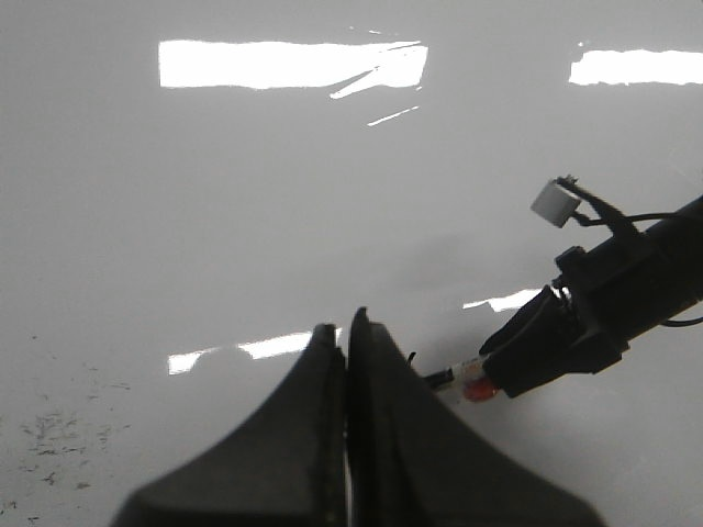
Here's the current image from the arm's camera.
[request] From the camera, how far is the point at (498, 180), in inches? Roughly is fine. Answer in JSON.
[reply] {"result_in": 21}
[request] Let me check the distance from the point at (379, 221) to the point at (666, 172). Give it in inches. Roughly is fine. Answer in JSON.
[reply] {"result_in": 14}
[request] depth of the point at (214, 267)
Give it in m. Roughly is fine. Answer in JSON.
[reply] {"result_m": 0.41}
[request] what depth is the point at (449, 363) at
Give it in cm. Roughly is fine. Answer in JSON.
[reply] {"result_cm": 46}
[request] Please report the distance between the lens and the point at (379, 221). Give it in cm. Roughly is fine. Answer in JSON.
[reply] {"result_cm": 47}
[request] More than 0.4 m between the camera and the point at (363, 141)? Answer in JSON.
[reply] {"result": true}
